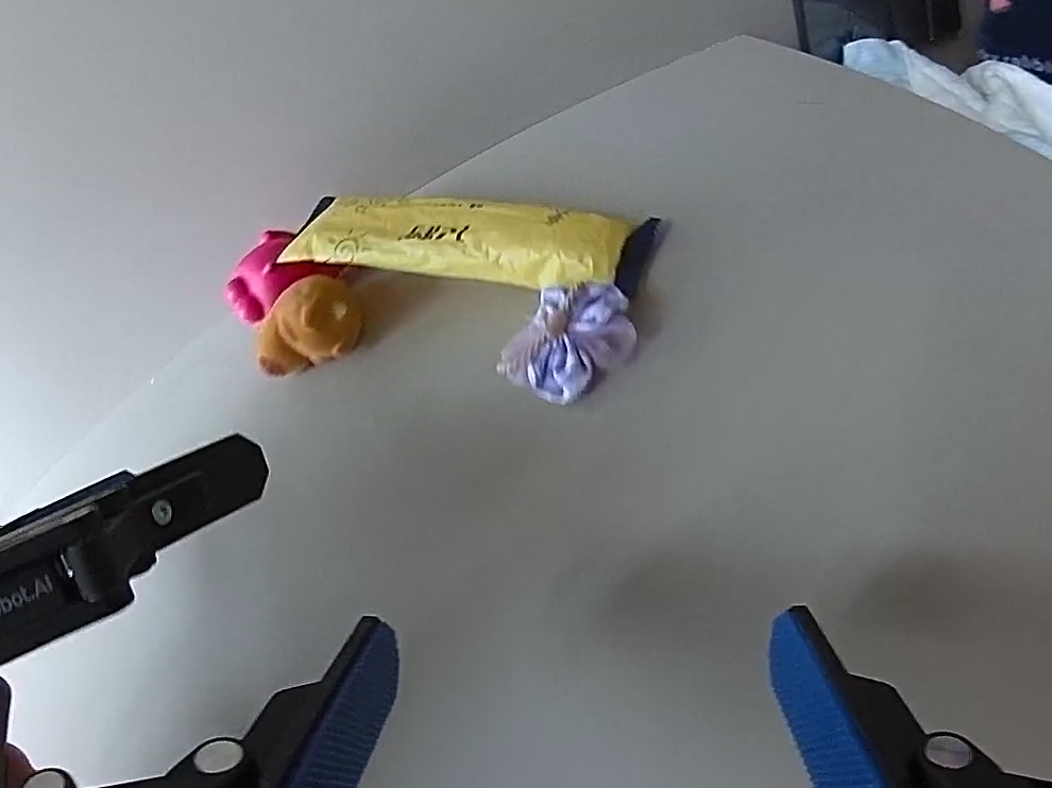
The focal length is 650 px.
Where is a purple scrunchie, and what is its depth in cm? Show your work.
Pixel: (573, 341)
Endpoints: (539, 397), (611, 283)
Apparent size = sqrt((611 - 539)^2 + (397 - 283)^2) = 135 px
Actual size ≈ 4.2 cm
Distance from the camera = focal length * actual size / apparent size = 650 * 4.2 / 135 = 20.2 cm
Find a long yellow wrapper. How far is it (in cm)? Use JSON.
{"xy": [463, 238], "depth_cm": 21.5}
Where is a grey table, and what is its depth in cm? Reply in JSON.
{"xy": [792, 433], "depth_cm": 16.8}
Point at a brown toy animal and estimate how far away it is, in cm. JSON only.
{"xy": [311, 324], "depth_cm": 22.7}
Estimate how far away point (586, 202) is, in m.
0.258
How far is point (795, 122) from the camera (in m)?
0.253
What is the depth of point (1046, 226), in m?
0.179
